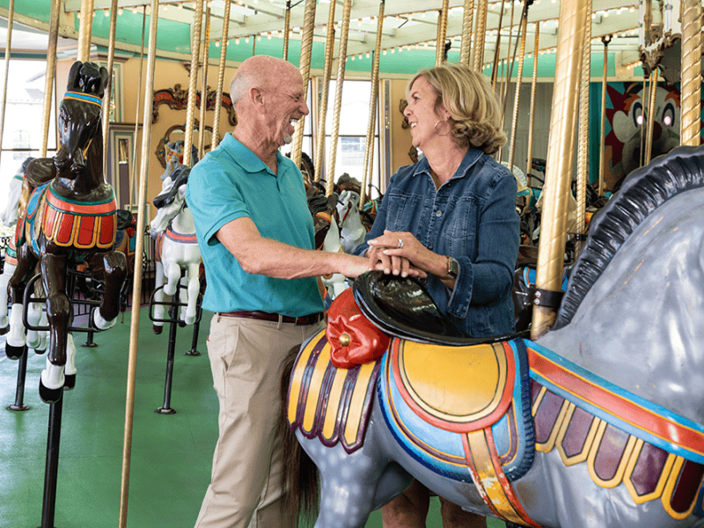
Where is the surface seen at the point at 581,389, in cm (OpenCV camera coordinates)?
(42, 23, 123)

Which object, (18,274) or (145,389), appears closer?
(18,274)

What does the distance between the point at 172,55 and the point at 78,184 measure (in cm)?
880

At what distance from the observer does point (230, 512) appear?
6.13 feet

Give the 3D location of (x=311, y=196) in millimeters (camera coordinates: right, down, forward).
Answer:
(-235, -396, 3998)

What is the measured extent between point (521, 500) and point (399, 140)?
1189 cm

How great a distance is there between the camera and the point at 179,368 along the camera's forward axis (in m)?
5.60

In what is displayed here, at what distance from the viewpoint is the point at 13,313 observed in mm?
3791

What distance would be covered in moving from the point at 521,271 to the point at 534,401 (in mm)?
1574

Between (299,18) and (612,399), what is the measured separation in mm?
9318

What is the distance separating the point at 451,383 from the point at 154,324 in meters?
5.26

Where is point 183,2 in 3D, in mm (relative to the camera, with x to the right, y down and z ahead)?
(-1934, -3007, 7828)

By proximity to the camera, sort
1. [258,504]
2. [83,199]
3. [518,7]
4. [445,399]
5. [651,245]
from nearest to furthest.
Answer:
[651,245] < [445,399] < [258,504] < [83,199] < [518,7]

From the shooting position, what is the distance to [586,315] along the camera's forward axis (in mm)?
1277

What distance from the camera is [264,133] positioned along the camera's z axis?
1892mm

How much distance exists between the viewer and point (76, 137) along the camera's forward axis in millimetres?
2591

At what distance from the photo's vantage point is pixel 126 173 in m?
10.2

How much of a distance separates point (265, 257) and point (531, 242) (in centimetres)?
362

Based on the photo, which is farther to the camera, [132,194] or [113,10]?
[132,194]

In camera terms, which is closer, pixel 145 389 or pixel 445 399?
pixel 445 399

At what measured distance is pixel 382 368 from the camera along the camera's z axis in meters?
1.54

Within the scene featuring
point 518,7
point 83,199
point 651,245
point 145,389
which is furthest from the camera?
point 518,7

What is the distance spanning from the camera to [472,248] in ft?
5.31
